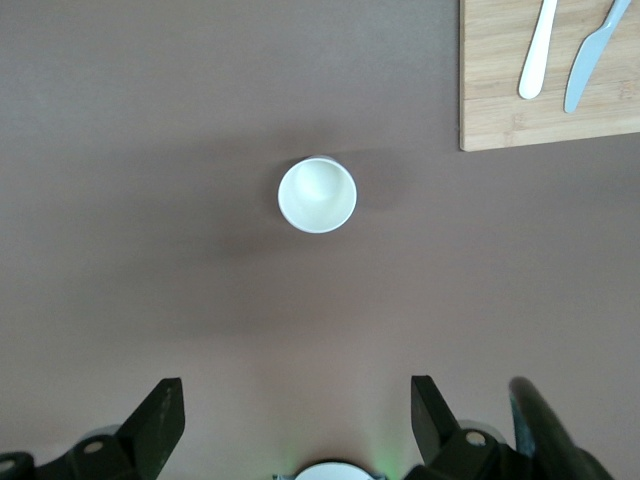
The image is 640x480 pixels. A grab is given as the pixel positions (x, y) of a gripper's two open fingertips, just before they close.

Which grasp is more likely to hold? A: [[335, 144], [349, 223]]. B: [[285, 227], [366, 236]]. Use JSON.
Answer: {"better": "A", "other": "slips"}

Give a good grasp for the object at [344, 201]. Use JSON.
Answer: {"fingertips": [[279, 178], [357, 188]]}

